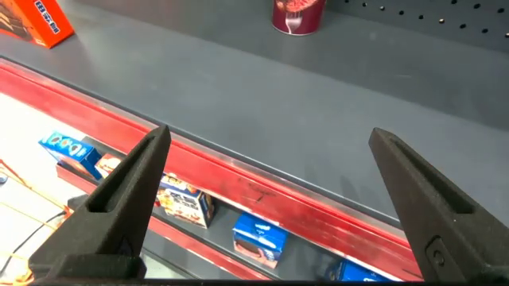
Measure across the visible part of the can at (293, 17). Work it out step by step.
Physical size: about 6.3 cm
Edge pixels: (272, 17), (320, 17)
Apparent size = 320 - 272 = 48 px
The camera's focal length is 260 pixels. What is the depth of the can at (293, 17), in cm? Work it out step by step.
Distance = focal length * physical size / apparent size = 260 * 6.3 / 48 = 34.1 cm
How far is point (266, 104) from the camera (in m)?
0.264
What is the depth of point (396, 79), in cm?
29.4
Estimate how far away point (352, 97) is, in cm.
27.7
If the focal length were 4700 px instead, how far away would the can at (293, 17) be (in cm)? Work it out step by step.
Distance = focal length * physical size / apparent size = 4700 * 6.3 / 48 = 616.9 cm
